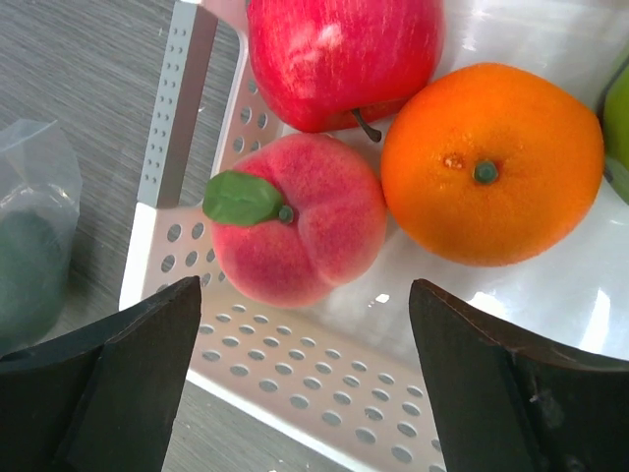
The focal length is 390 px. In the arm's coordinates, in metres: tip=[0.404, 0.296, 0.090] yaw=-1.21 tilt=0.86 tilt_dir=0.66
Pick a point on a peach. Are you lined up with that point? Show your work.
Peach: at (305, 231)
Going straight down, the gripper lands at: (310, 283)
Error right in the image ≈ -0.002 m
Error up in the image ≈ 0.021 m
Image right, in the arm's axes = (cos(yaw), sin(yaw)) = (cos(-1.21), sin(-1.21)) = (0.353, -0.936)
Image up, in the arm's axes = (-sin(yaw), cos(yaw)) = (0.936, 0.353)
Move = error right · image right + error up · image up = -0.002 · (0.353, -0.936) + 0.021 · (0.936, 0.353) = (0.019, 0.009) m
Goal = tip + move = (0.404, 0.296) + (0.019, 0.009) = (0.423, 0.305) m
Distance to move = √(0.019² + 0.009²) = 0.021 m
Lined up (within 0.02 m)? 0.021 ≥ 0.02, so no
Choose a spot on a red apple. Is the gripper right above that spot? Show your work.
Red apple: at (339, 54)
Going straight down, the gripper lands at: (310, 283)
Error right in the image ≈ 0.016 m
Error up in the image ≈ 0.083 m
Image right, in the arm's axes = (cos(yaw), sin(yaw)) = (cos(-1.21), sin(-1.21)) = (0.353, -0.936)
Image up, in the arm's axes = (-sin(yaw), cos(yaw)) = (0.936, 0.353)
Move = error right · image right + error up · image up = 0.016 · (0.353, -0.936) + 0.083 · (0.936, 0.353) = (0.083, 0.014) m
Goal = tip + move = (0.404, 0.296) + (0.083, 0.014) = (0.487, 0.310) m
Distance to move = √(0.083² + 0.014²) = 0.084 m
Lined up (within 0.02 m)? 0.084 ≥ 0.02, so no
